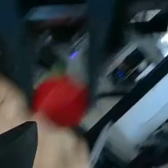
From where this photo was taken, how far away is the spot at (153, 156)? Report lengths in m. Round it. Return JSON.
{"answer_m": 0.89}
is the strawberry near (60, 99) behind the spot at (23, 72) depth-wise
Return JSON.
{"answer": false}
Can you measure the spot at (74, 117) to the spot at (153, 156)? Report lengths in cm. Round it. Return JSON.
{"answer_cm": 84}
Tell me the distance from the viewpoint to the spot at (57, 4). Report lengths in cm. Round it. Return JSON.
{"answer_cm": 17}
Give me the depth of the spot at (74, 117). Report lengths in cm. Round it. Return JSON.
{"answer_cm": 13}
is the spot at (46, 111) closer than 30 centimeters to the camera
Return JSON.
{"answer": true}
